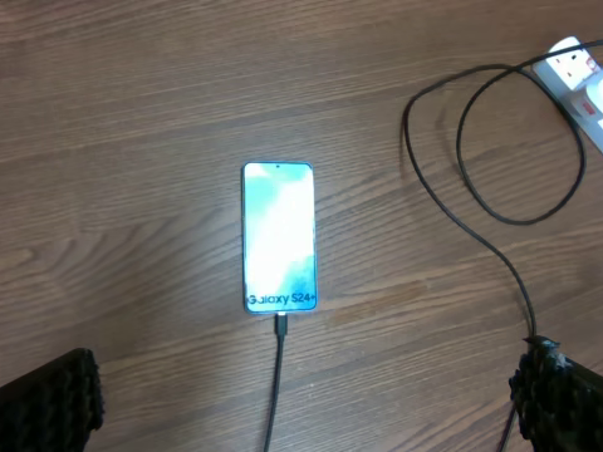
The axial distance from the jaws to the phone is 298 mm.
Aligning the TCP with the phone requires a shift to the left.
